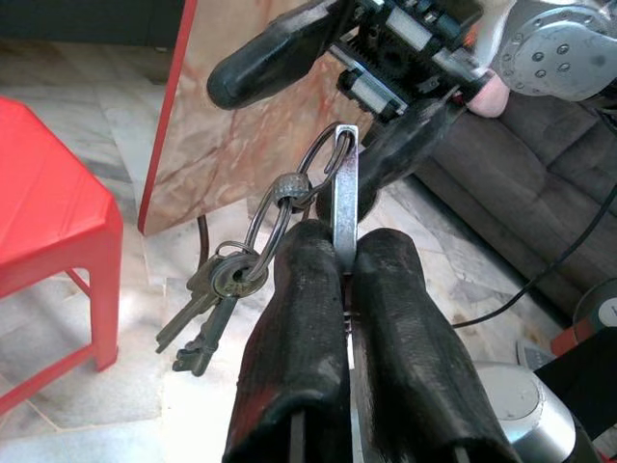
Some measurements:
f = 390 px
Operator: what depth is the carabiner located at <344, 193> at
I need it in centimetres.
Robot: 10.0 centimetres
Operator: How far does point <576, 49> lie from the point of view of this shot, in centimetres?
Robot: 21.2 centimetres
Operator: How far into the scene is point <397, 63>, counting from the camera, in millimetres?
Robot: 169 millimetres
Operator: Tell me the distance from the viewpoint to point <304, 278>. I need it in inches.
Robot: 2.9 inches
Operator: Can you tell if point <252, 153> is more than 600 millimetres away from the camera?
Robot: yes
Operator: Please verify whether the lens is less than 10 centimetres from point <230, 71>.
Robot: no
